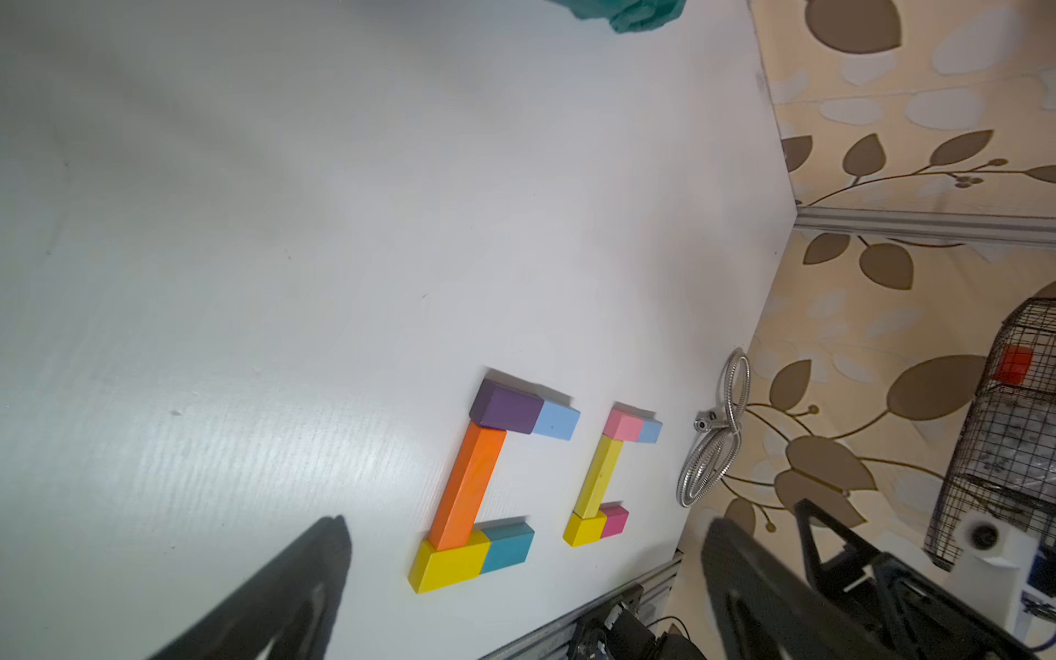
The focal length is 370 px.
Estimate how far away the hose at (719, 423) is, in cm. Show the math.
Physical size ≈ 27.2 cm
Endpoints: (699, 498), (741, 348)
Apparent size = √((741 - 699)² + (498 - 348)²) = 156 px
Distance = focal length · physical size / apparent size = 370 · 27.2 / 156 = 64.5 cm
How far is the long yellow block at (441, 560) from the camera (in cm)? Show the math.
Physical size ≈ 6.2 cm
Endpoints: (411, 569), (489, 548)
Apparent size = √((489 - 411)² + (569 - 548)²) = 81 px
Distance = focal length · physical size / apparent size = 370 · 6.2 / 81 = 28.3 cm
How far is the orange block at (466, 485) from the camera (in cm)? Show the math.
Physical size ≈ 9.0 cm
Endpoints: (444, 550), (487, 428)
Apparent size = √((487 - 444)² + (550 - 428)²) = 129 px
Distance = focal length · physical size / apparent size = 370 · 9.0 / 129 = 25.8 cm
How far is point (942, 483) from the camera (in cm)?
58.3
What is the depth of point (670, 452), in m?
0.58
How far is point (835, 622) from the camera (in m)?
0.06
